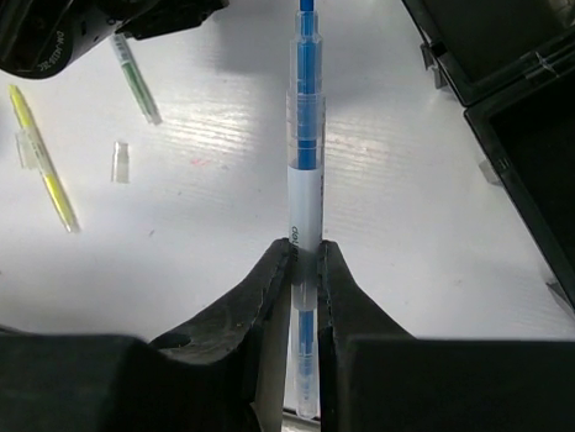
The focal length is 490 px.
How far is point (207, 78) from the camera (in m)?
0.379
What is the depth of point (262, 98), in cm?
36.8
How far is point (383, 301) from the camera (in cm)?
34.5
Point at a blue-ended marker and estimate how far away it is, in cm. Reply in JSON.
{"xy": [306, 100], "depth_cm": 12.0}
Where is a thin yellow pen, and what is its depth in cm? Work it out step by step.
Pixel: (24, 114)
Edges: (11, 85), (73, 231)
Span in the image = √((73 - 11)² + (231 - 85)²) = 159 px
Actual span ≈ 14.2 cm
Distance = focal length × actual span / span in the image = 490 × 14.2 / 159 = 43.8 cm
